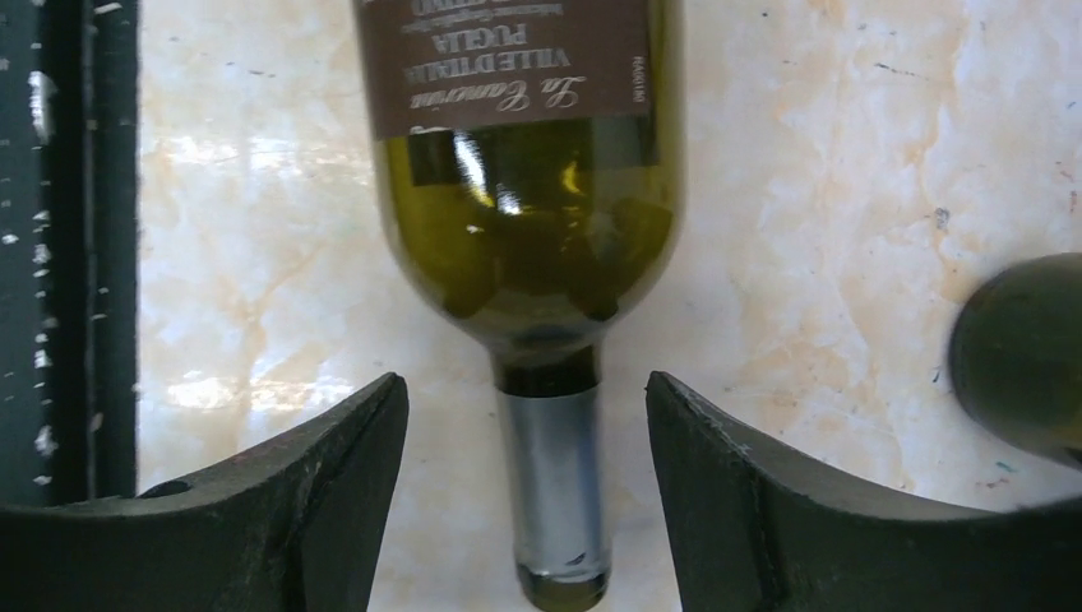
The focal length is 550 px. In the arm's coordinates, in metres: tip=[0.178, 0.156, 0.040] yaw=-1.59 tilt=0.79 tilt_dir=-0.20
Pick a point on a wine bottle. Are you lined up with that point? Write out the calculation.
Wine bottle: pixel (1016, 338)
Spot straight below the gripper: (526, 385)
Gap right in the picture ~ 0.164 m
Gap up in the picture ~ 0.009 m
Picture right, in the arm's axes = (cos(yaw), sin(yaw)) = (cos(-1.59), sin(-1.59)) = (-0.019, -1.000)
Picture up, in the arm's axes = (-sin(yaw), cos(yaw)) = (1.000, -0.019)
Move = gap right * picture right + gap up * picture up = 0.164 * (-0.019, -1.000) + 0.009 * (1.000, -0.019) = (0.006, -0.164) m
Target = tip + move = (0.178, 0.156) + (0.006, -0.164) = (0.184, -0.008) m
Distance to move = sqrt(0.006**2 + (-0.164)**2) = 0.164 m
Lined up (within 0.02 m)? 0.164 >= 0.02, so no
